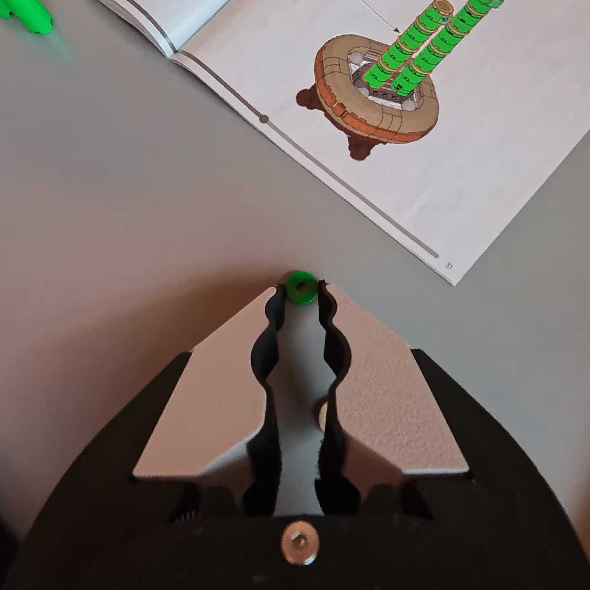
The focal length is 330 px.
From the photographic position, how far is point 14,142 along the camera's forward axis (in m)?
0.188

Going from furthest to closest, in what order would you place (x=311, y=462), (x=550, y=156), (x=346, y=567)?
(x=550, y=156)
(x=311, y=462)
(x=346, y=567)

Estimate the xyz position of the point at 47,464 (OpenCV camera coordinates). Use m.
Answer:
(-0.112, 0.078, 0.148)

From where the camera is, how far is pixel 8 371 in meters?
0.160

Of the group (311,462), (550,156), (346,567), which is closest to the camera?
(346,567)

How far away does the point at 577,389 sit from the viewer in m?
0.136

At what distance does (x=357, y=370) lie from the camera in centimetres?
8.6

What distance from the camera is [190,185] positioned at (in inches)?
6.86

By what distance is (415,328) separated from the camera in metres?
0.148

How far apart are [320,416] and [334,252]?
3.03 inches

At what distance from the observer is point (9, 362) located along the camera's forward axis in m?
0.161

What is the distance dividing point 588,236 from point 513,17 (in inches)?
4.93

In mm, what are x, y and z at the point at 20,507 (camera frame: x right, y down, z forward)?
(-122, 96, 145)

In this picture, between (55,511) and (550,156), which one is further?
(550,156)

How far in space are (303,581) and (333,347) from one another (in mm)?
65

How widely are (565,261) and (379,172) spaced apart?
9.7 cm

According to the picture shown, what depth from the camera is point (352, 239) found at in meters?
0.161

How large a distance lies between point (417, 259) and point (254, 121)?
0.111 m

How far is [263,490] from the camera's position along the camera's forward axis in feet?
0.452

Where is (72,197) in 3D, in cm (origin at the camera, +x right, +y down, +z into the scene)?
(-11.5, -5.0, 17.8)

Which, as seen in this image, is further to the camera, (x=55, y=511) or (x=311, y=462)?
(x=311, y=462)

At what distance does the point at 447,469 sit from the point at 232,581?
0.043 meters
